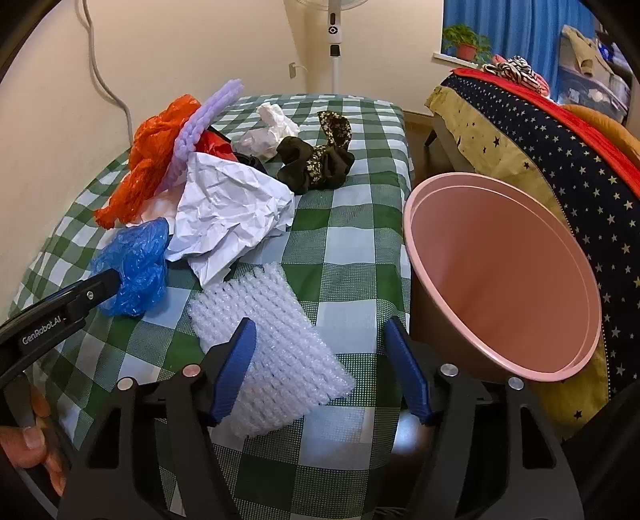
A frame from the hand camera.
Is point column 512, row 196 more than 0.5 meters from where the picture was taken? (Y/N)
N

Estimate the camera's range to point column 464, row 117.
53.0 centimeters

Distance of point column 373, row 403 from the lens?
9.6 centimeters

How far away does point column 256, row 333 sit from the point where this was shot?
12.3 centimeters

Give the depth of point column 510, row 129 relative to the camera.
31.2 centimeters

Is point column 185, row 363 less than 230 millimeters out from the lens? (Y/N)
Y

